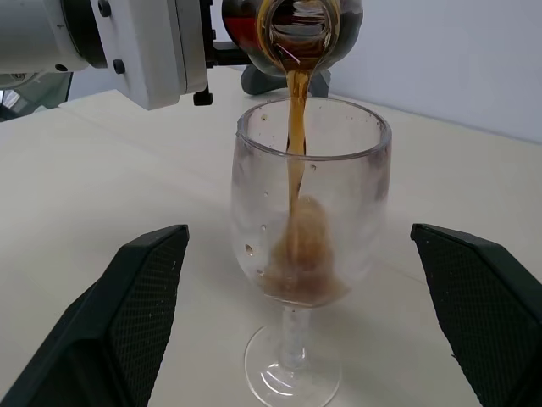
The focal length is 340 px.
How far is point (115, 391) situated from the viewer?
6.1 centimetres

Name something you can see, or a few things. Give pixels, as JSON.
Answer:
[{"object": "wine glass", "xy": [309, 212]}]

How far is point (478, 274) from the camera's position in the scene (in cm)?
7.2

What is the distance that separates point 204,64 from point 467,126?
0.53 m

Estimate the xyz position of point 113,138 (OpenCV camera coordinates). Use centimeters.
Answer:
(-22.5, -9.5, 48.4)

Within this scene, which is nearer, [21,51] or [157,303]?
[157,303]

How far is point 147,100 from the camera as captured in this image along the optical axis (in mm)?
128

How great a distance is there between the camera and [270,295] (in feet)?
0.52

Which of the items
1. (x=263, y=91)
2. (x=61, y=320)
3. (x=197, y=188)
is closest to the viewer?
(x=61, y=320)

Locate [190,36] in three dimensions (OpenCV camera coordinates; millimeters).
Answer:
(-30, -64, 127)

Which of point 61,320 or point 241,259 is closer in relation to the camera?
point 61,320

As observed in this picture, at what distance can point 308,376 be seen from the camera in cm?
21.5

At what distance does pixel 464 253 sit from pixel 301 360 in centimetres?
17.5

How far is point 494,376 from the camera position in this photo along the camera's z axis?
0.07 m

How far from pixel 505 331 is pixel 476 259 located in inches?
0.60

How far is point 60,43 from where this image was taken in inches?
6.11

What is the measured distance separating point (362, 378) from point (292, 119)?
0.567ft

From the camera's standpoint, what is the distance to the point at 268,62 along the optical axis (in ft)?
0.42
